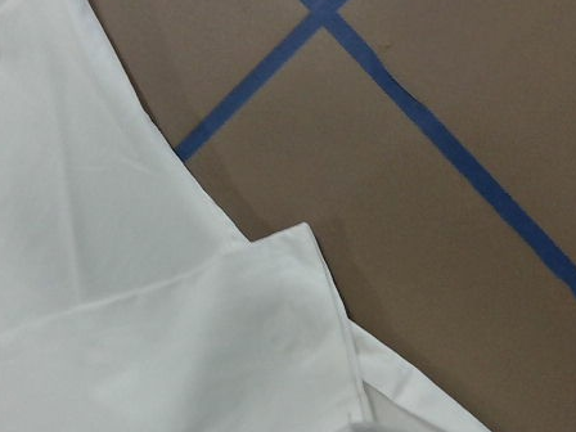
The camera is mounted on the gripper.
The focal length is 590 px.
Question: Looking at this photo, what's the depth of point [477, 266]? Give it in centimeters.
Answer: 28.7 centimetres

Question: Depth-wise, point [44, 257] or point [513, 109]: which comes first?
Answer: point [513, 109]

Question: Depth to point [513, 370], please. Give it in centimeters.
Answer: 28.1 centimetres

Question: For the log: distance between point [129, 361] and point [460, 198]? Give it in centimeters.
Answer: 19.8 centimetres

Question: Find the depth of point [129, 361]. Give it in centimeters.
Answer: 33.0 centimetres

